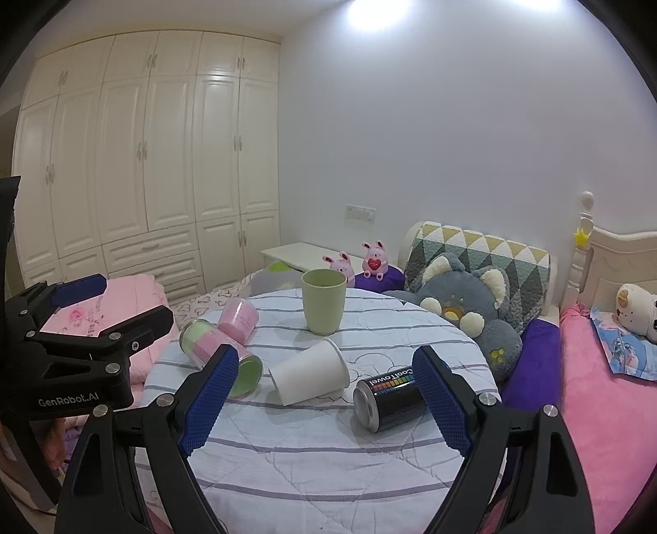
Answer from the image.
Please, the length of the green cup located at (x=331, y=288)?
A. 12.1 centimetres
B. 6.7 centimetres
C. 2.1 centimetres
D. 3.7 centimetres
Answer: A
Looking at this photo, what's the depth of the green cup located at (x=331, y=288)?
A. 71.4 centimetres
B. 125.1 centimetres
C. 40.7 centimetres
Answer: C
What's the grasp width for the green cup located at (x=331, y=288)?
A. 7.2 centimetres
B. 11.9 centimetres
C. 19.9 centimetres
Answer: A
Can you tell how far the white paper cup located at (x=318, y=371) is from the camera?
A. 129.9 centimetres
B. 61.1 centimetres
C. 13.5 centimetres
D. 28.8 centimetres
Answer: D
